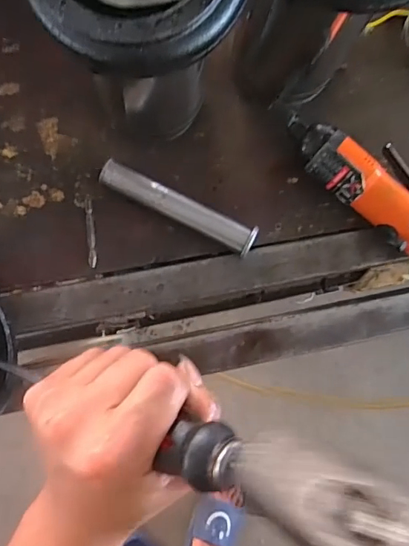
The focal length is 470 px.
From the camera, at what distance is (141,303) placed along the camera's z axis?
40.5cm

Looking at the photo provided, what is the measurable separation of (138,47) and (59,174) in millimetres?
201

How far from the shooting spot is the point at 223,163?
0.42m

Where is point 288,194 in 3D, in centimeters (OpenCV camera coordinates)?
(7.5, -7.0, 42.6)

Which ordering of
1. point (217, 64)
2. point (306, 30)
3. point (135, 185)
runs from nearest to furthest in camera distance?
point (306, 30), point (135, 185), point (217, 64)

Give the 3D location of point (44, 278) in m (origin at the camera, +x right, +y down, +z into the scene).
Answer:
(-0.139, 0.005, 0.403)

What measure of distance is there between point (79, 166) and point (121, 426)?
0.28 metres

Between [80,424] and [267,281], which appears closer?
[80,424]

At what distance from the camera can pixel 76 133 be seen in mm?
419

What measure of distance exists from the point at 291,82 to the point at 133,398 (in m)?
0.30

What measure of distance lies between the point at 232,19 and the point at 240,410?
1.10 metres

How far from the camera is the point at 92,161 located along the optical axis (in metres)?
0.42

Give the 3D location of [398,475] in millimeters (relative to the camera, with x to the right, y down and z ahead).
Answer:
(496, 517, 1182)

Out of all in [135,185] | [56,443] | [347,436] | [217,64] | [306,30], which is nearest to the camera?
[56,443]

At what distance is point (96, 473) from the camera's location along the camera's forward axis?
195 mm

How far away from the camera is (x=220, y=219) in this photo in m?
0.39

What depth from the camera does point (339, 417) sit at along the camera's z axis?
1159mm

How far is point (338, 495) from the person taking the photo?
15.7 centimetres

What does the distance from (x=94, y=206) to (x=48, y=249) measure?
55 mm

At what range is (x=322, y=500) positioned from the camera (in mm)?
158

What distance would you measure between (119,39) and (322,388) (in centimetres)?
111.7

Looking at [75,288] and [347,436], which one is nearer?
[75,288]
